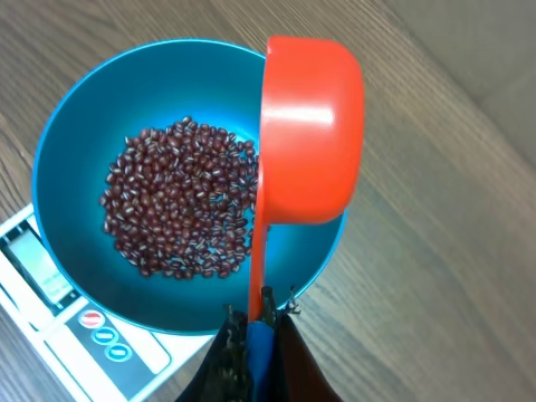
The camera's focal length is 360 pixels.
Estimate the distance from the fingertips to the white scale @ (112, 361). approx. 192 mm
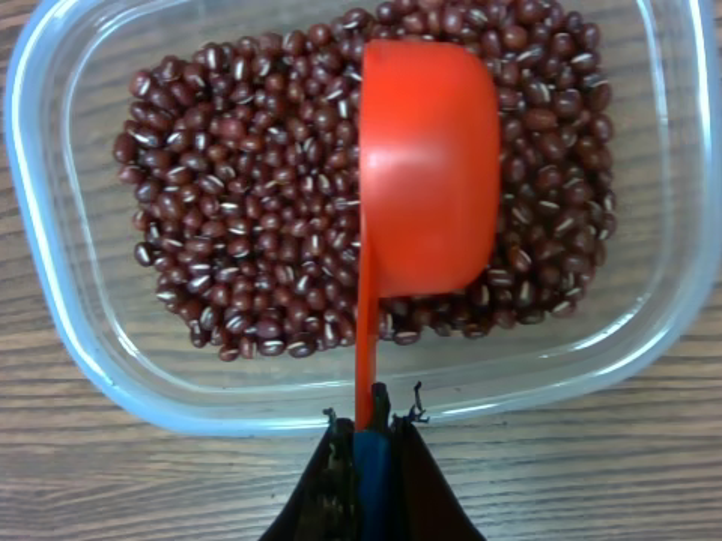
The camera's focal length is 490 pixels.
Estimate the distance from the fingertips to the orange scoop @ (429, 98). approx. 69 mm
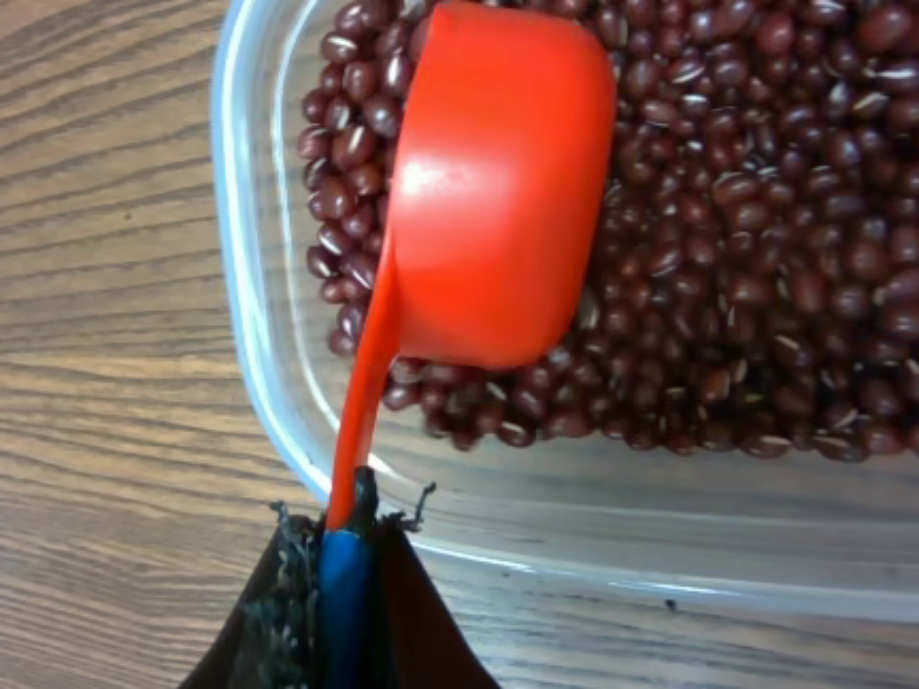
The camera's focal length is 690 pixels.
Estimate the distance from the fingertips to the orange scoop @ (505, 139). approx. 61 mm
